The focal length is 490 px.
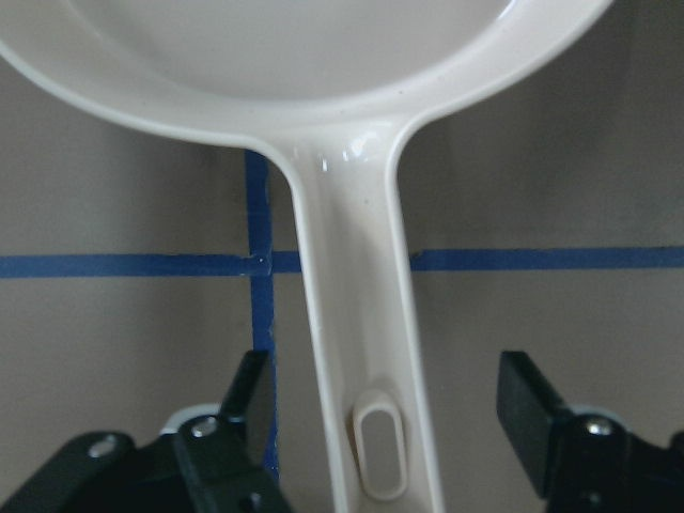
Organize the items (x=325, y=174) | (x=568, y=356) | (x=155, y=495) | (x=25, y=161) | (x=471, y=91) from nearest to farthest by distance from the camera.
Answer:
1. (x=155, y=495)
2. (x=325, y=174)
3. (x=471, y=91)
4. (x=25, y=161)
5. (x=568, y=356)

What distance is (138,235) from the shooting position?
0.695 ft

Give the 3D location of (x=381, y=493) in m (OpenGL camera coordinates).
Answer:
(0.010, -0.070, -0.145)

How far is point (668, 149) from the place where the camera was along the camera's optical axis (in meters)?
0.218

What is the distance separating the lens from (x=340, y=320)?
14.7 cm

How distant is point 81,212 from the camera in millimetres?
209

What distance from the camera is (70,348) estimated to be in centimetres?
21.8

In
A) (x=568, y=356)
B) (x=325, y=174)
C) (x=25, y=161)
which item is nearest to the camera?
(x=325, y=174)

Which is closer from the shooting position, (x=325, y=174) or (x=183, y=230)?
(x=325, y=174)

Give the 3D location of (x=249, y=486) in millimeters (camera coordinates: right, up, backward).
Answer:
(-17, -41, -87)

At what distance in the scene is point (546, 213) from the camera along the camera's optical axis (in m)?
0.220

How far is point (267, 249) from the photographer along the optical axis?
0.707ft

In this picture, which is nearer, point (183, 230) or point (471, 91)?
point (471, 91)

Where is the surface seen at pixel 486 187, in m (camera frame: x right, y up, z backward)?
(0.061, 0.030, -0.217)

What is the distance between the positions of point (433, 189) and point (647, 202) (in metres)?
0.098

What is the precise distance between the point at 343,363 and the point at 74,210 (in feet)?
0.459

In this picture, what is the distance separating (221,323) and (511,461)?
0.152m

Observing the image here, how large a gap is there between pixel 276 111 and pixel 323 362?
10.2cm

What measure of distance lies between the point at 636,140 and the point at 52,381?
0.918ft

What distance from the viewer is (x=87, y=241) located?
21.1cm

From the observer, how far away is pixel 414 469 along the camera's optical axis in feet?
0.474

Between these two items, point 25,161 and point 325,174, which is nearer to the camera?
point 325,174

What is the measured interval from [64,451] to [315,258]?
0.079 m
